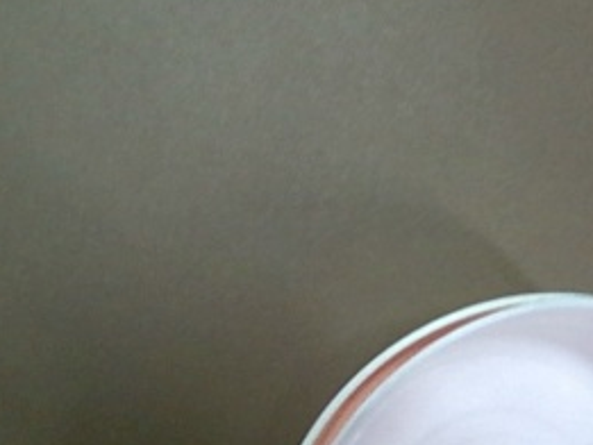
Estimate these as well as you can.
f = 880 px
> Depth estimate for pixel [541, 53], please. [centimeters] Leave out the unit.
21.8
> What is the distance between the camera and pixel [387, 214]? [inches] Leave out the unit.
8.6
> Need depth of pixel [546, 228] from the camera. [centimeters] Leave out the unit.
21.9
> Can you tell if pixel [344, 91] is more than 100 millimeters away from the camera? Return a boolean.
True
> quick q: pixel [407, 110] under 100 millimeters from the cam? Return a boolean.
False
